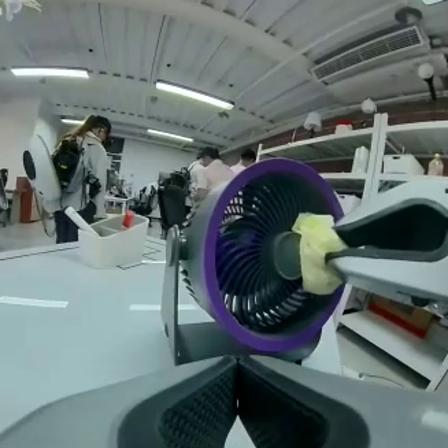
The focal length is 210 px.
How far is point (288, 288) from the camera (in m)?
0.183
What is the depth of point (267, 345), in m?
0.149
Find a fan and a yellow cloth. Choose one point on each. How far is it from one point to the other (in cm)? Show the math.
Fan: at (240, 254), depth ≈ 16.5 cm
Yellow cloth: at (319, 239), depth ≈ 15.3 cm
Gap in the image plane ≈ 6.2 cm
Depth gap = 16.5 - 15.3 = 1.2 cm
Straight-line distance = √(gap in the image plane² + depth gap²) = √(6.2² + 1.2²) = 6.3 cm
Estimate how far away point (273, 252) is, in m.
0.154
